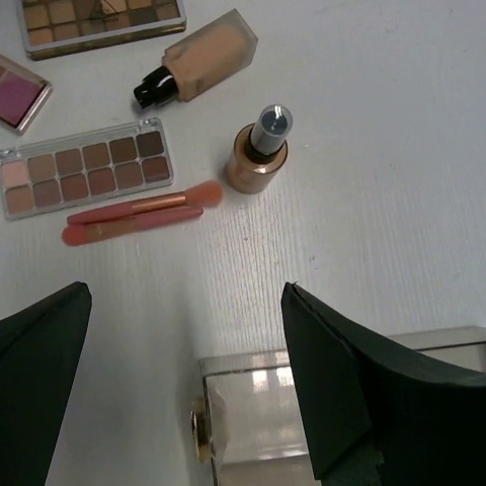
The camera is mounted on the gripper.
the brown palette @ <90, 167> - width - 54 millimeters.
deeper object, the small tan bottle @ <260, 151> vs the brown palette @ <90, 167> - The brown palette.
